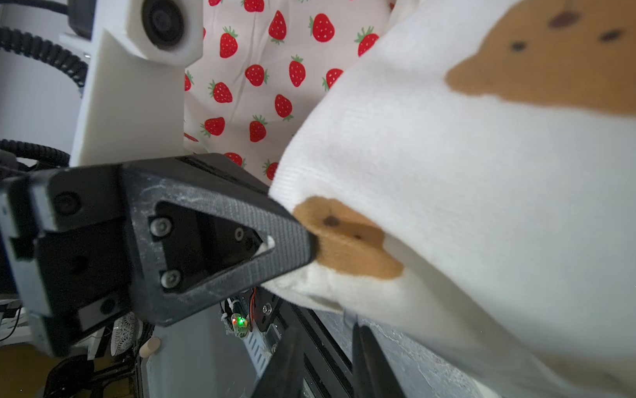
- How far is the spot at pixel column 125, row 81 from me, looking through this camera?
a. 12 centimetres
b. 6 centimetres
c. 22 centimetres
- a
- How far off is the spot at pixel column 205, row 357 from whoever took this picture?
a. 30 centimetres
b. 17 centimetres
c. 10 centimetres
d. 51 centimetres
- d
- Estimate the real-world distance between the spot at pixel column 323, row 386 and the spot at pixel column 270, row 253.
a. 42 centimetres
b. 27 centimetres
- b
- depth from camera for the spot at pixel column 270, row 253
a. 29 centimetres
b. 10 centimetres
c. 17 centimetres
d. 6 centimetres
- b
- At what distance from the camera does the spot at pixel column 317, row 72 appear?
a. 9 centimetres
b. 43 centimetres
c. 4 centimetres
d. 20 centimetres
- d
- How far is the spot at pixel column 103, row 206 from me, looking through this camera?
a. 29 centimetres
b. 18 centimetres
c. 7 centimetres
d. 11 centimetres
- d
